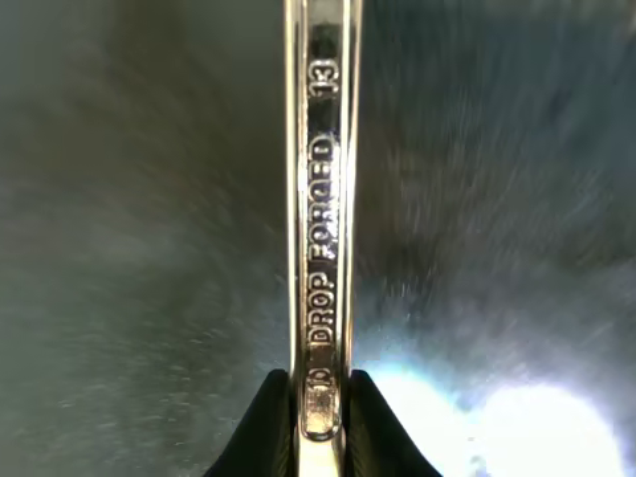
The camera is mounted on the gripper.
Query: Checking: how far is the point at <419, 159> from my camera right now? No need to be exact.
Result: Roughly 11 in from the viewpoint.
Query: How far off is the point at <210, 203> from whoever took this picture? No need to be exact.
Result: That's 12 in.
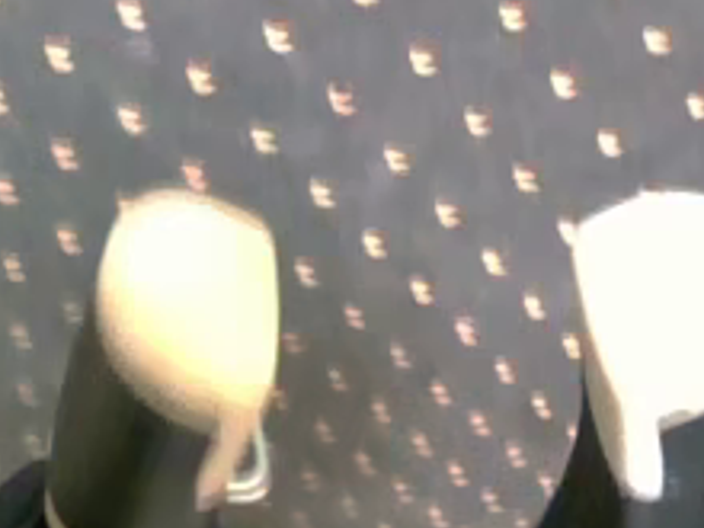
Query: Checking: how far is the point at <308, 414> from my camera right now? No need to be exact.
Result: Roughly 12 in from the viewpoint.
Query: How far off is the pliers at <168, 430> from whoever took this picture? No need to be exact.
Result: That's 3 in.
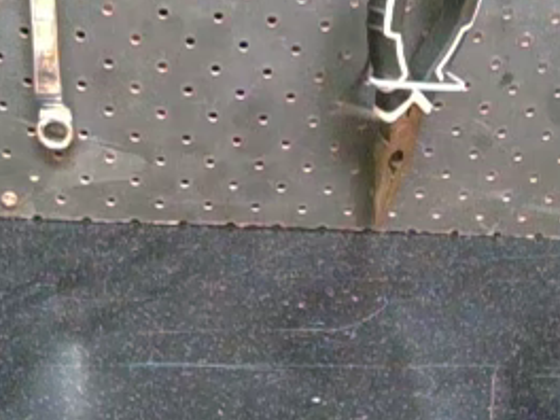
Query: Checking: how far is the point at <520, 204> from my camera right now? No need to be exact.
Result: Roughly 16 in from the viewpoint.
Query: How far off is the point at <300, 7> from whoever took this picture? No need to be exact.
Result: That's 13 in.
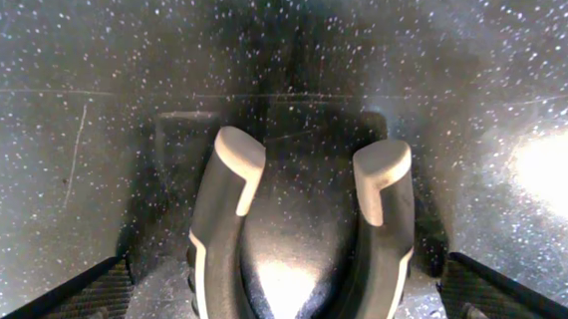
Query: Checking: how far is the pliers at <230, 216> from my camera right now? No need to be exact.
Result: Roughly 3 in from the viewpoint.
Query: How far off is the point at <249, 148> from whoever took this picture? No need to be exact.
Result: That's 3 in.
